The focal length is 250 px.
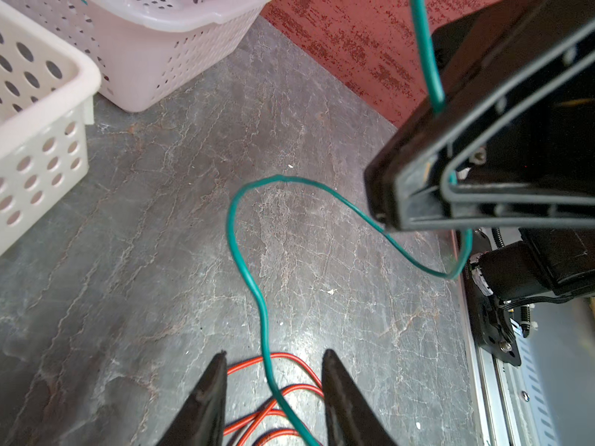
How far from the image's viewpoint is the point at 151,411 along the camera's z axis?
0.446 ft

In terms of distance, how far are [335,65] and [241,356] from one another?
547mm

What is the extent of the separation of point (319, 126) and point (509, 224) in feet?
1.062

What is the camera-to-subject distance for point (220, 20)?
6.39 inches

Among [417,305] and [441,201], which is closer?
[441,201]

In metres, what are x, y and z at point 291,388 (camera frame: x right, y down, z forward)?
(-0.005, 0.111, 0.181)

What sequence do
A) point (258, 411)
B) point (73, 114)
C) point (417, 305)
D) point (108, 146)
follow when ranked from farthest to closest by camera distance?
point (417, 305) → point (108, 146) → point (258, 411) → point (73, 114)

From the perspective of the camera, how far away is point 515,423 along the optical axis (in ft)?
0.965

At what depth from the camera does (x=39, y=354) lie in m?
0.120

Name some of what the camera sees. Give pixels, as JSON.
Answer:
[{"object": "teal cable", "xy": [234, 248]}]

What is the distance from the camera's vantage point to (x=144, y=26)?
0.411 ft

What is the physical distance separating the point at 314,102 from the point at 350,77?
0.205 metres

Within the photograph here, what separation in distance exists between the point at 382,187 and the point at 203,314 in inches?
6.17

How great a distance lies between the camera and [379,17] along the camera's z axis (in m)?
0.462

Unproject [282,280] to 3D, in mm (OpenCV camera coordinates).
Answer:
(-14, 47, 221)

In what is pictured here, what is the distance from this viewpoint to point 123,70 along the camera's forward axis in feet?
0.537

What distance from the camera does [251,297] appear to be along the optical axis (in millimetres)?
198
